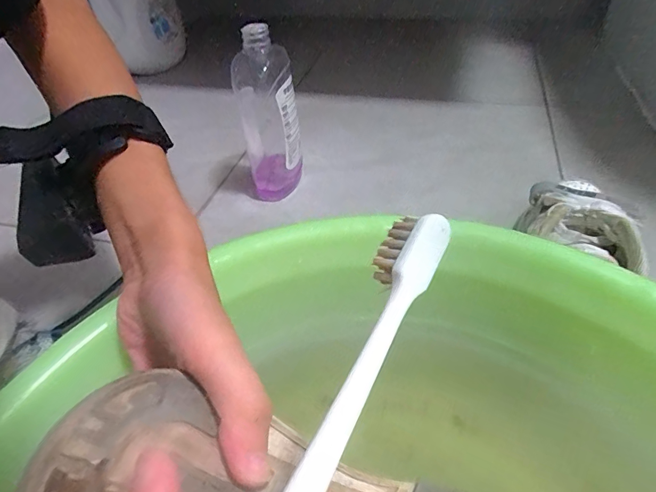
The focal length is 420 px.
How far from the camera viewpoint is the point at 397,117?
60.4 centimetres

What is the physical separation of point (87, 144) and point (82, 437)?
15.0cm

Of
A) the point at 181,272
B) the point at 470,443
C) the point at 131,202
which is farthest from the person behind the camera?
the point at 470,443

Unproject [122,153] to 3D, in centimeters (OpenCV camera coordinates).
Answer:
(-10.5, -4.7, 21.1)

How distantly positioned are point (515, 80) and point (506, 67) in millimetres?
27

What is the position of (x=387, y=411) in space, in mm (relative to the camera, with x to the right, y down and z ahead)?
(40, 110, 276)

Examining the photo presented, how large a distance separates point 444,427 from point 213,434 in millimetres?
171

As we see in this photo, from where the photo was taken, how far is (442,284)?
0.816ft

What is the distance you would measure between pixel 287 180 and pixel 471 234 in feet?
0.923

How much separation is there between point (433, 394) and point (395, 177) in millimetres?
302

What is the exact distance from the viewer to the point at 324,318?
0.267 metres

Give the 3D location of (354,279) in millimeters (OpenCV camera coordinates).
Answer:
(16, 20, 253)

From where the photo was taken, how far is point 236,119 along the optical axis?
614 millimetres

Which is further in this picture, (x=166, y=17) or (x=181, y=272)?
(x=166, y=17)

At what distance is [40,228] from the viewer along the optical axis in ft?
0.749

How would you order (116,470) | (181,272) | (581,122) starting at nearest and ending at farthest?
(116,470), (181,272), (581,122)

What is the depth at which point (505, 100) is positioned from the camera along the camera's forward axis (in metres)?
0.619

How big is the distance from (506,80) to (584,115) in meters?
0.124

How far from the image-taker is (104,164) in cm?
21.3

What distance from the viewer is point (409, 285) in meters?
0.112

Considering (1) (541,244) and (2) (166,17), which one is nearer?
(1) (541,244)

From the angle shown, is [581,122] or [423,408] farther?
[581,122]

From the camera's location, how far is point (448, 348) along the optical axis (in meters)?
0.262
